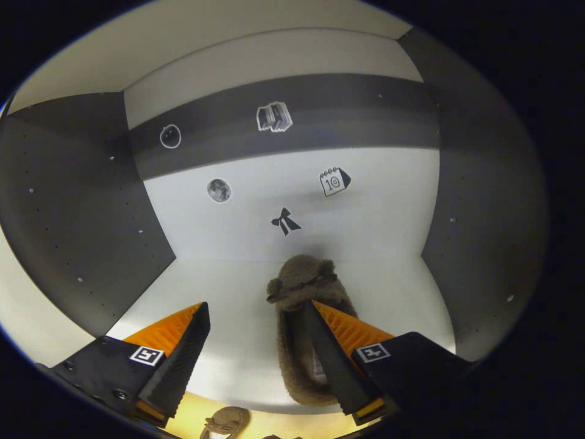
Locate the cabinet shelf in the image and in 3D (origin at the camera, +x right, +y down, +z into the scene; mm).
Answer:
(230, 286), at (-98, 126, 288)

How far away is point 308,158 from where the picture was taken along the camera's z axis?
247 mm

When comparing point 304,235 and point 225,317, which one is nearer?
point 225,317

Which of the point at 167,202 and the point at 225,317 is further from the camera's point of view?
the point at 167,202

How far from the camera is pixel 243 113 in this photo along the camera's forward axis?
8.65 inches

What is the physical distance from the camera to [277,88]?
200 millimetres

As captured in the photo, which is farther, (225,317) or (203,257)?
(203,257)

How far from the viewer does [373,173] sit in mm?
249

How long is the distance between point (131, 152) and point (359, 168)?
0.38 meters

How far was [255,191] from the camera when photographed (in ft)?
0.91

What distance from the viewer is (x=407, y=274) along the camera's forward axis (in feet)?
0.89

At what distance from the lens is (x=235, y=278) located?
0.31m

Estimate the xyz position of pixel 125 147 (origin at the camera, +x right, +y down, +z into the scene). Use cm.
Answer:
(-28.5, -15.3, 22.5)

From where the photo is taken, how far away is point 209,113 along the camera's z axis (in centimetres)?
21.9

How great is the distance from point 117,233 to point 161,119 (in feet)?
0.74

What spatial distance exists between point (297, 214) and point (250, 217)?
0.07 metres

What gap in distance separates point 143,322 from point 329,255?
0.33m

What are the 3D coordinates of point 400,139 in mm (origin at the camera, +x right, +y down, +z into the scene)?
(157, -123, 219)
